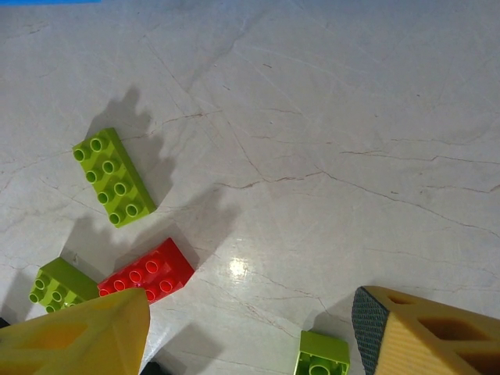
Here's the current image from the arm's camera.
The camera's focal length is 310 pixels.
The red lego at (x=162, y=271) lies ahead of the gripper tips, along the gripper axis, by 9.2cm.
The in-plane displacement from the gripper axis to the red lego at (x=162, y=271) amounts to 5.9cm to the left and 6.8cm down.
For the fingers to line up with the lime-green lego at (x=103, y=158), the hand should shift 9.7cm to the left.
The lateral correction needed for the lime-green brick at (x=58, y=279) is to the left.
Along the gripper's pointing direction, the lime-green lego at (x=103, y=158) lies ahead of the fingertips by 12.3cm.
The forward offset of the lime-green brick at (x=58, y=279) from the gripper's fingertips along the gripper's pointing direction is 10.8cm.
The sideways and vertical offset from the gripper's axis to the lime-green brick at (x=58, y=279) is 14.5cm to the left and 9.1cm down.
